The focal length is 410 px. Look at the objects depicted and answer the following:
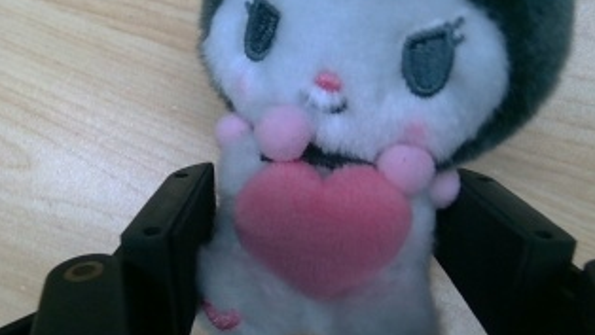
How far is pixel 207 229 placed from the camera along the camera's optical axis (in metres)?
0.090

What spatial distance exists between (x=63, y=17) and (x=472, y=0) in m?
0.112

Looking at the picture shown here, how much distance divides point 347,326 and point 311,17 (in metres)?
0.055

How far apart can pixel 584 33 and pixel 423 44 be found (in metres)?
0.077

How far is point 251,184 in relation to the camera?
0.232ft

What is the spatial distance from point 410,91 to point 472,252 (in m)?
0.039

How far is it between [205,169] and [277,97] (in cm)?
3.3

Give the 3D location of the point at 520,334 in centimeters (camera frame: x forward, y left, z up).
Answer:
(7.2, -3.9, -2.9)

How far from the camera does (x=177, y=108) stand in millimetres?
121

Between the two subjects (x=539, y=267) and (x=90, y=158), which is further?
(x=90, y=158)

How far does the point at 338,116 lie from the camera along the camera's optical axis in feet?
0.221

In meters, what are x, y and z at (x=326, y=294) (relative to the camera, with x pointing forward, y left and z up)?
(0.072, -0.005, -0.022)

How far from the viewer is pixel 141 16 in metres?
0.119

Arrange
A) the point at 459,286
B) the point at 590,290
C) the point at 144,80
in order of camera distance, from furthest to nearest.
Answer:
the point at 144,80 > the point at 459,286 > the point at 590,290

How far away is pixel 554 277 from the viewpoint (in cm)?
6.9

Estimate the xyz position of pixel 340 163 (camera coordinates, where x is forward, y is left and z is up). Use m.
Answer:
(0.070, -0.007, 0.001)

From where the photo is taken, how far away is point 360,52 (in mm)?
64

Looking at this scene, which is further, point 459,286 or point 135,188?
point 135,188

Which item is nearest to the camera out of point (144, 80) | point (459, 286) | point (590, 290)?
point (590, 290)

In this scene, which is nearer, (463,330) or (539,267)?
(539,267)

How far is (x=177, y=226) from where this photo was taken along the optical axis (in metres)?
0.071

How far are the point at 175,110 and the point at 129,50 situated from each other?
22 mm

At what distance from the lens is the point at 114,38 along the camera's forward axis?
12.0 centimetres
